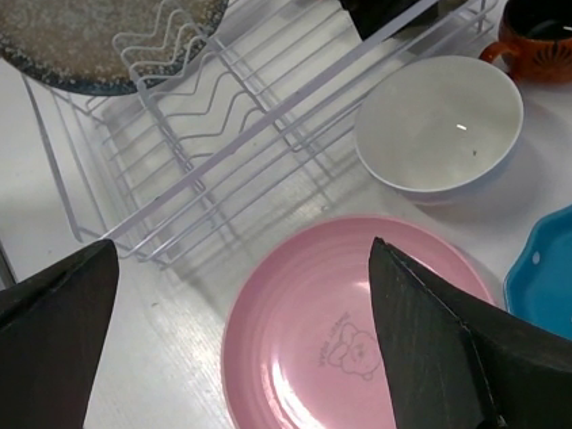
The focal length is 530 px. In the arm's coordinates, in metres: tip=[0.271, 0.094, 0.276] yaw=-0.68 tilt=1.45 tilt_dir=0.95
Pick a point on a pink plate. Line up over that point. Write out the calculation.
Pink plate: at (308, 399)
Spot straight below the gripper: (410, 412)
Error right in the image ≈ -0.070 m
Error up in the image ≈ 0.012 m
Image right, in the arm's axes = (cos(yaw), sin(yaw)) = (cos(-0.68), sin(-0.68)) = (0.778, -0.629)
Image up, in the arm's axes = (-sin(yaw), cos(yaw)) = (0.629, 0.778)
Move = error right × image right + error up × image up = -0.070 × (0.778, -0.629) + 0.012 × (0.629, 0.778) = (-0.047, 0.053) m
New position = tip + move = (0.271, 0.094) + (-0.047, 0.053) = (0.224, 0.147) m
Length of the move = √((-0.047)² + 0.053²) = 0.071 m
Lined up to begin with (within 0.02 m)? 0.071 ≥ 0.02, so no
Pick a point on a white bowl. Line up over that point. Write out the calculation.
White bowl: at (441, 123)
Spot straight below the gripper: (410, 412)
Error right in the image ≈ 0.058 m
Error up in the image ≈ 0.209 m
Image right, in the arm's axes = (cos(yaw), sin(yaw)) = (cos(-0.68), sin(-0.68)) = (0.778, -0.629)
Image up, in the arm's axes = (-sin(yaw), cos(yaw)) = (0.629, 0.778)
Move = error right × image right + error up × image up = 0.058 × (0.778, -0.629) + 0.209 × (0.629, 0.778) = (0.177, 0.126) m
New position = tip + move = (0.271, 0.094) + (0.177, 0.126) = (0.448, 0.220) m
Length of the move = √(0.177² + 0.126²) = 0.217 m
Lined up to begin with (within 0.02 m)? 0.217 ≥ 0.02, so no
